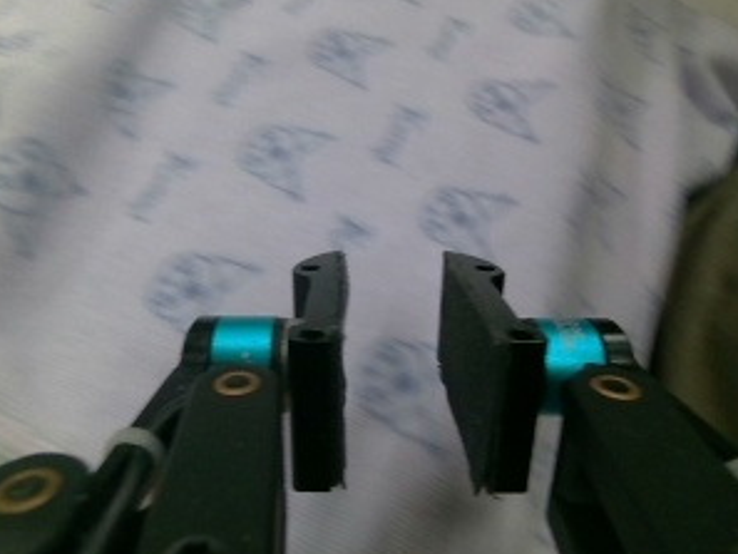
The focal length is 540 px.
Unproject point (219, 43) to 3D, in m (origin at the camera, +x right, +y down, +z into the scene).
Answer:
(-0.056, -0.087, 0.198)

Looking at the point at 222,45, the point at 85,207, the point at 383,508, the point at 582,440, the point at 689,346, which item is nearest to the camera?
the point at 582,440

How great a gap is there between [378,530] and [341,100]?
136 millimetres

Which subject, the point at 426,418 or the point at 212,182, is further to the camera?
the point at 212,182

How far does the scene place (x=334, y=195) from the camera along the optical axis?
16.6 centimetres

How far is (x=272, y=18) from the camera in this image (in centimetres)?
20.7

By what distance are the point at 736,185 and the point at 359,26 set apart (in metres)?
0.19

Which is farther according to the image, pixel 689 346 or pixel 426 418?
pixel 689 346

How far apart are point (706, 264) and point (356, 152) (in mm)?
163

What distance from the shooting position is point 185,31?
0.20 metres

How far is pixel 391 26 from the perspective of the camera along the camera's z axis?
0.21 meters

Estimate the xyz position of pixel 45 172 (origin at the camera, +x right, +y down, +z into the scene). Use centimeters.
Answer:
(-10.1, -3.3, 16.2)

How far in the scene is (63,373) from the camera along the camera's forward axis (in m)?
0.13

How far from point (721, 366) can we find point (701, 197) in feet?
0.35

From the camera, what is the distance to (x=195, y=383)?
0.07m

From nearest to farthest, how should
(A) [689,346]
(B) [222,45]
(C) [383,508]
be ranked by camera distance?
(C) [383,508]
(B) [222,45]
(A) [689,346]

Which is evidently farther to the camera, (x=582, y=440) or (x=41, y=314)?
(x=41, y=314)

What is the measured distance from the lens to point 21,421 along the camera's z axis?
125 mm

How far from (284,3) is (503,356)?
189mm

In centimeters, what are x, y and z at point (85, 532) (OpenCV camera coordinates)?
(-2.9, 2.6, 5.3)

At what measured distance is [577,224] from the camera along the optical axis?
17.9cm

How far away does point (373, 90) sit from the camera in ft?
0.62

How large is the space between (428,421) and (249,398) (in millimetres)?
74
